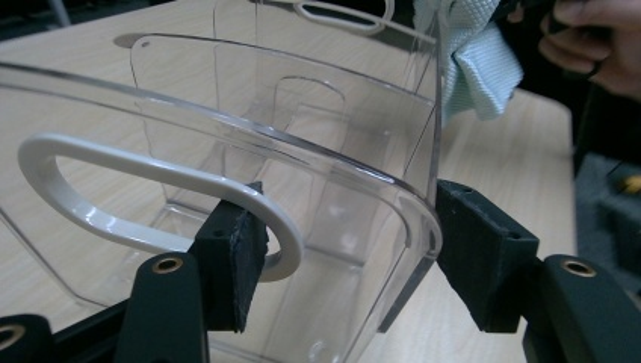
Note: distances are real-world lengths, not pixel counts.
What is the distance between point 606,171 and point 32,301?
6.582 feet

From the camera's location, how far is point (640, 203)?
1382 millimetres

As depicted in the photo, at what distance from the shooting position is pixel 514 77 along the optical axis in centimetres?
25.3

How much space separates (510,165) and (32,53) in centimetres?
52.4

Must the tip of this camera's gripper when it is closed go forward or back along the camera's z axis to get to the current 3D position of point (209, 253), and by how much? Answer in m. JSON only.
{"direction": "back", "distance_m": 0.046}

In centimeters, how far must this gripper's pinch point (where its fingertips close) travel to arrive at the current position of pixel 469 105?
19.2

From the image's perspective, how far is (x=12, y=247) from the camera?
19.9 cm

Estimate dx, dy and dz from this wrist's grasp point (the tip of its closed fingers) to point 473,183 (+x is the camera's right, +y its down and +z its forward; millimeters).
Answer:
(130, -6, 185)

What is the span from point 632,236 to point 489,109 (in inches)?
57.80

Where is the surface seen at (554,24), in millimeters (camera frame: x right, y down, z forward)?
(171, -115, 238)

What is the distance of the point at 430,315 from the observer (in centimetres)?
20.3

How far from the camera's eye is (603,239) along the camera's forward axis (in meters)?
1.210

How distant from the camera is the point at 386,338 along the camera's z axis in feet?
0.621

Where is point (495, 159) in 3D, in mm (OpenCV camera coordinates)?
(176, -22, 329)

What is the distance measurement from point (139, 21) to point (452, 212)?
52.4 cm

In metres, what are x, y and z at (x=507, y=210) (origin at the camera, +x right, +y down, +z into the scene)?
(0.159, 0.025, 0.278)

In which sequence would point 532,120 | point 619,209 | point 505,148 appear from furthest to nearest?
1. point 619,209
2. point 532,120
3. point 505,148

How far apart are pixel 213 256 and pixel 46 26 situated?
2.428 meters

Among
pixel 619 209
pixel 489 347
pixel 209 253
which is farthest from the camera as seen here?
pixel 619 209

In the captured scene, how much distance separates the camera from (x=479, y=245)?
7.2 centimetres

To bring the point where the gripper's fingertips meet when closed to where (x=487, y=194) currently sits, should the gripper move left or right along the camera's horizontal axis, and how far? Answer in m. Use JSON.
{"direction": "right", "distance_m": 0.139}

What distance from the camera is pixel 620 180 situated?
1.468 meters

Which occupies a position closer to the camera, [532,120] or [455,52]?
[455,52]

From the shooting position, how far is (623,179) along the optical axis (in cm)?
148.0

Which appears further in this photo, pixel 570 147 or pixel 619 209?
pixel 619 209

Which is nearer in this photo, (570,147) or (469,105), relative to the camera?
(469,105)

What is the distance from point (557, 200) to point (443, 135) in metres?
0.119
